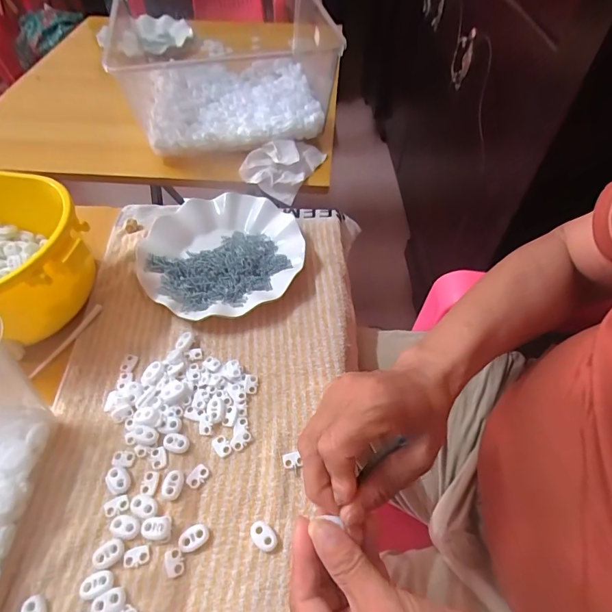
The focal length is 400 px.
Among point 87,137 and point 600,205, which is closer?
point 600,205

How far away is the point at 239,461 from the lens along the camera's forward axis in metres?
0.341

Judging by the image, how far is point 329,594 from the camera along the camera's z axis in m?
0.257

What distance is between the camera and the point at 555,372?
332 millimetres

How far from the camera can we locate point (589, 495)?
24.9 centimetres

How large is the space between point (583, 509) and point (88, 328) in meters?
0.441

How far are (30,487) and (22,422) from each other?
0.053 meters

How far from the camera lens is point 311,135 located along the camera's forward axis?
608 millimetres

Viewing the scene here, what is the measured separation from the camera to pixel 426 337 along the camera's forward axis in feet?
1.123

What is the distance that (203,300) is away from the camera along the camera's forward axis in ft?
1.381

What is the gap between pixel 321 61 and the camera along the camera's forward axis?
26.09 inches

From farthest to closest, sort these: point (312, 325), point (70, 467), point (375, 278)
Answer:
point (375, 278)
point (312, 325)
point (70, 467)

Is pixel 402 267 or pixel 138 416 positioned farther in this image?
pixel 402 267

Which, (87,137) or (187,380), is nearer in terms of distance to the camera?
(187,380)

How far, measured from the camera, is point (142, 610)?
0.926 feet

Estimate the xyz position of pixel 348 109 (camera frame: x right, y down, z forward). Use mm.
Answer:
(174, -813, 1667)

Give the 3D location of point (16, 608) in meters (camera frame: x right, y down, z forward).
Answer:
(-0.201, 0.210, 0.280)

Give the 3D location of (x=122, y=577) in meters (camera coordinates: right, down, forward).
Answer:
(-0.132, 0.196, 0.291)

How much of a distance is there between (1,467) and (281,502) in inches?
8.39

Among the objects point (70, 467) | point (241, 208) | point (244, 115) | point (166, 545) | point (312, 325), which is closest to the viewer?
point (166, 545)

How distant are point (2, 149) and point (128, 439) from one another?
520mm

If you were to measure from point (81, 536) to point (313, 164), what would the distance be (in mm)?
514

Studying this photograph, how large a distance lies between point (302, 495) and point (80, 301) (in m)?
0.286
